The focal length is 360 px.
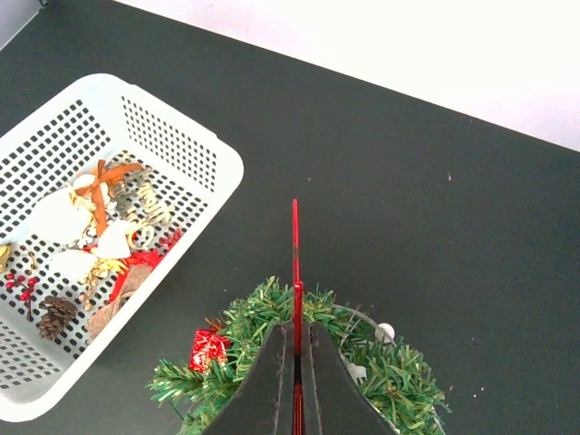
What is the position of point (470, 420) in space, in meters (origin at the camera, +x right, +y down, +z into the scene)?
(0.225, 0.246, 0.428)

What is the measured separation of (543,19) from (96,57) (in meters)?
0.689

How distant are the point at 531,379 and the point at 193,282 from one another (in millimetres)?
457

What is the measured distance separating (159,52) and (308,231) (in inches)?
16.88

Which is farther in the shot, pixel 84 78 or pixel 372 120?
pixel 372 120

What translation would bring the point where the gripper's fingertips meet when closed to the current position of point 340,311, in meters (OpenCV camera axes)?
(0.034, 0.031, 0.150)

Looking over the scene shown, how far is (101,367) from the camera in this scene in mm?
424

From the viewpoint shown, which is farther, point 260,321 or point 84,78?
point 84,78

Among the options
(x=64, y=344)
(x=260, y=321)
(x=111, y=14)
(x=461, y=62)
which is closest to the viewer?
(x=260, y=321)

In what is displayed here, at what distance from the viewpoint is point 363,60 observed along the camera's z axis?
605 mm

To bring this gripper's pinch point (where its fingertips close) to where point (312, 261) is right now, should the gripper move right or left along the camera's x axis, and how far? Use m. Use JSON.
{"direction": "right", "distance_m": 0.033}

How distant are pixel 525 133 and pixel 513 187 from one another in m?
0.121

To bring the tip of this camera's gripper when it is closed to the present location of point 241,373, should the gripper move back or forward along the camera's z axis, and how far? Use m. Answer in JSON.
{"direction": "forward", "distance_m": 0.134}

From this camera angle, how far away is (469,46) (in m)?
0.519

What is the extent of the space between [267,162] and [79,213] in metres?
0.272

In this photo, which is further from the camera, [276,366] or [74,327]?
[74,327]

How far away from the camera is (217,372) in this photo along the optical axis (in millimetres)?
253

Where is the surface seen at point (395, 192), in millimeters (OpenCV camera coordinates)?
(169, -40, 548)

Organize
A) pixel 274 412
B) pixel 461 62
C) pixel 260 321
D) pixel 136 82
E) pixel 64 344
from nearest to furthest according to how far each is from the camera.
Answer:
pixel 274 412 → pixel 260 321 → pixel 64 344 → pixel 461 62 → pixel 136 82

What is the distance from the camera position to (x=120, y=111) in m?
0.496

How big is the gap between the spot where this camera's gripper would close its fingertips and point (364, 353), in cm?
14.9

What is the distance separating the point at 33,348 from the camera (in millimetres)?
408

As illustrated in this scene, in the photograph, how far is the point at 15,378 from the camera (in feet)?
1.145

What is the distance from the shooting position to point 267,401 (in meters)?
0.060

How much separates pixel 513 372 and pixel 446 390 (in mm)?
96

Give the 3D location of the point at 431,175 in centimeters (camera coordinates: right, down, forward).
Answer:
(23.2, -6.9, 56.5)

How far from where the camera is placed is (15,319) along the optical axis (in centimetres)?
43.0
